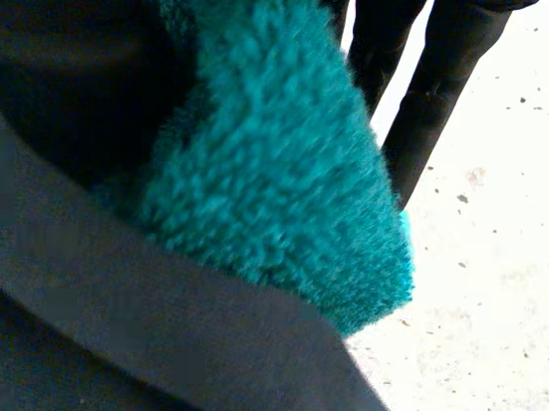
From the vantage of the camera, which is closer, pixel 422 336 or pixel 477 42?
pixel 477 42

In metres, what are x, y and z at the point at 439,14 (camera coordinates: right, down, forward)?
(0.044, -0.051, 0.105)

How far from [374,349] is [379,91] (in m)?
0.42

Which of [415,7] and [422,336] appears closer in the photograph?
[415,7]

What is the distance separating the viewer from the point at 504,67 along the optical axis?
49.5 cm

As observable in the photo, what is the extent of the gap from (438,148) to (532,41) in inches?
7.04

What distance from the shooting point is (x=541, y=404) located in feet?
1.49

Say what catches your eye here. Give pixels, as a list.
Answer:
- dark cloth (101,309)
- teal cloth (279,169)

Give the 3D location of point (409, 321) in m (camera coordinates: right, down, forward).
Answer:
(0.163, 0.142, 0.479)

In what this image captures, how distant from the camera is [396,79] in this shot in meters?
0.51

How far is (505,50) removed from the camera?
1.629 feet

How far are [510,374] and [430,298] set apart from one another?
0.12m

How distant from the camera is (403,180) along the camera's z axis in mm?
124

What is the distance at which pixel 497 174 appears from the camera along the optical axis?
483mm

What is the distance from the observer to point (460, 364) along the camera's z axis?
0.47 metres

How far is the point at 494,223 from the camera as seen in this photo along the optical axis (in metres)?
0.48

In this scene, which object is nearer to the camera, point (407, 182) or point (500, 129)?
point (407, 182)

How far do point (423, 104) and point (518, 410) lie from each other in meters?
0.49
